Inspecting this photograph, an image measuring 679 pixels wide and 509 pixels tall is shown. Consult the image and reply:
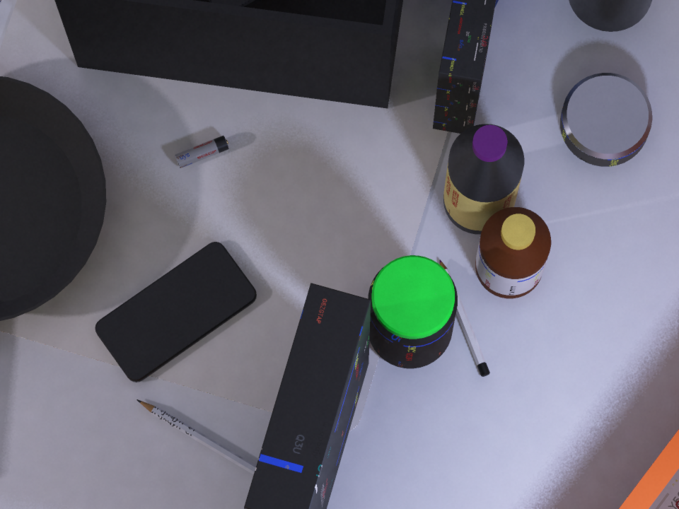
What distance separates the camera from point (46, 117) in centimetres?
239.8

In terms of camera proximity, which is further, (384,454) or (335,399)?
(384,454)

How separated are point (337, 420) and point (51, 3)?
1.930 ft

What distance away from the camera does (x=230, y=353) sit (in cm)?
236.7

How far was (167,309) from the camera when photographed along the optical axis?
236.9cm

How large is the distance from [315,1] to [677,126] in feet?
1.207

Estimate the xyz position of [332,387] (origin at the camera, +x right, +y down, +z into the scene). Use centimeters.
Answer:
(-0.6, 10.8, 207.5)

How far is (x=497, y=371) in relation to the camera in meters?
2.364

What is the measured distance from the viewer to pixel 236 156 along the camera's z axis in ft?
7.911

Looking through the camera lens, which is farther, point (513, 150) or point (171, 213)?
point (171, 213)

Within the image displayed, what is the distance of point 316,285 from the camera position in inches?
82.46

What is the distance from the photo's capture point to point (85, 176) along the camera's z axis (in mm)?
2388

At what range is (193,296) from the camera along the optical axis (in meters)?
2.371

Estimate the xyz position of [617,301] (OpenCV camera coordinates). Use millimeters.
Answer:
(261, 44, 2379)

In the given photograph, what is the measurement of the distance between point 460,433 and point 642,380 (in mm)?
178

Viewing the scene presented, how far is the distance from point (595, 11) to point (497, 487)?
0.459m

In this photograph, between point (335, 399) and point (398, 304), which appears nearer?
point (335, 399)
